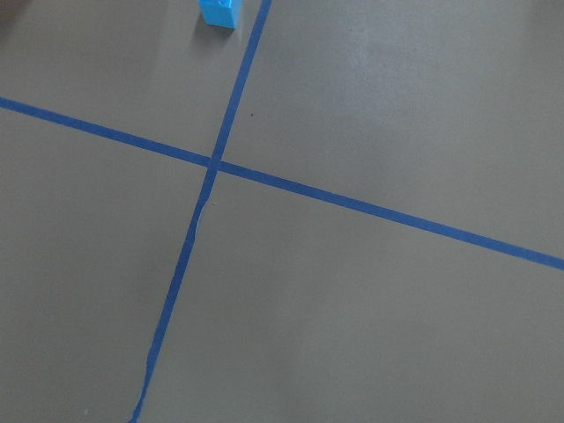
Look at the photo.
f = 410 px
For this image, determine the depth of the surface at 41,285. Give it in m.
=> 0.39
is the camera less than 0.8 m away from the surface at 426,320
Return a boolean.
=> true
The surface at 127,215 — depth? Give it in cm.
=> 39
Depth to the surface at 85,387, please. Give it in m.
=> 0.38
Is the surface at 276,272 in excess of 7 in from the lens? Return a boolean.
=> true
